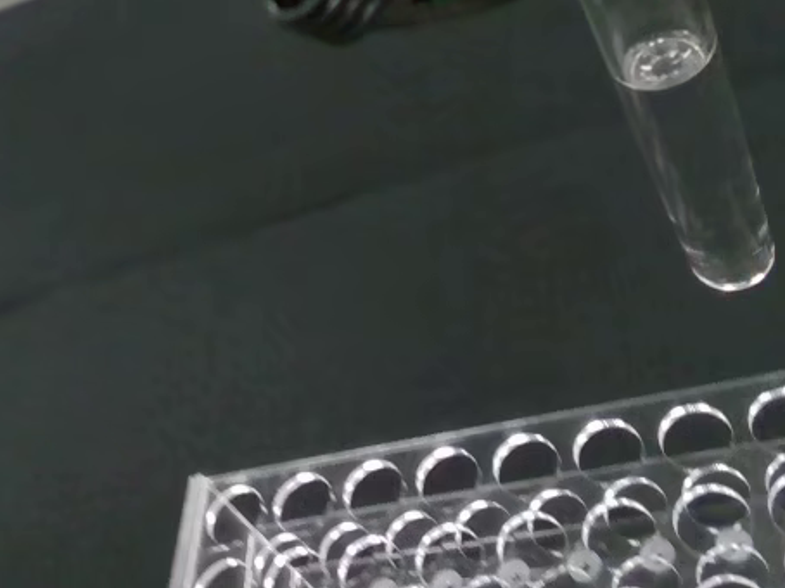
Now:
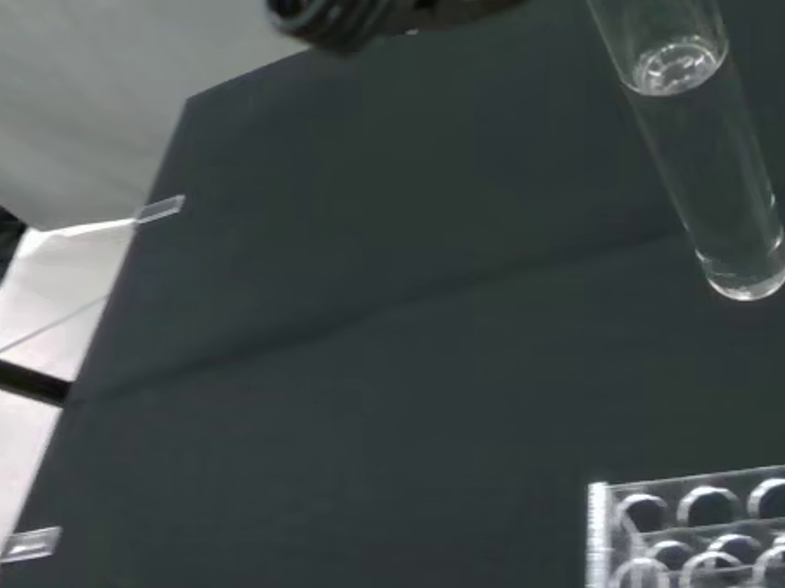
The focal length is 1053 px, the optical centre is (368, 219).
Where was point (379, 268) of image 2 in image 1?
[57, 243]
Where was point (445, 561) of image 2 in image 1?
[77, 567]
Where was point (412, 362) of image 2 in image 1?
[76, 346]
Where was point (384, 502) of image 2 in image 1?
[24, 504]
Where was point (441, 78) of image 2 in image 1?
[149, 37]
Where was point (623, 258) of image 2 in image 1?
[301, 227]
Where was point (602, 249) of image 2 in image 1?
[282, 218]
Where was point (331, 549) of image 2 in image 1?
out of view
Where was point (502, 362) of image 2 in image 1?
[167, 342]
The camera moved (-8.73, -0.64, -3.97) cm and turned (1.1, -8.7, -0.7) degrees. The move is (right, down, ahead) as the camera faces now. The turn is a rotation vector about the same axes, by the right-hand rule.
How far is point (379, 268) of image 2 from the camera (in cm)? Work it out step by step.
Same point in image 1: (57, 243)
Lens distortion: small
Without the rotation = (57, 243) rotated by (-1.1, 8.7, 0.7) degrees = (224, 259)
Shift in x = 224 − 379 = -155 px
Pixels from centre = 224 − 368 = -144 px
Depth = (focal length × move right − pixels from centre × move ahead) ÷ shift = (1053 × (-8.73) − (-144) × (-3.97)) ÷ (-155) = (-9192.69 − 571.68) ÷ (-155) = -9764.37 ÷ (-155) = 63.0 cm
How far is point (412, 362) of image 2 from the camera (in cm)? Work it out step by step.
Same point in image 1: (76, 346)
Lens distortion: small
Without the rotation = (76, 346) rotated by (-1.1, 8.7, 0.7) degrees = (240, 360)
Shift in x = 240 − 412 = -172 px
Pixels from centre = 240 − 368 = -128 px
Depth = (focal length × move right − pixels from centre × move ahead) ÷ shift = (1053 × (-8.73) − (-128) × (-3.97)) ÷ (-172) = (-9192.69 − 508.16) ÷ (-172) = -9700.85 ÷ (-172) = 56.4 cm
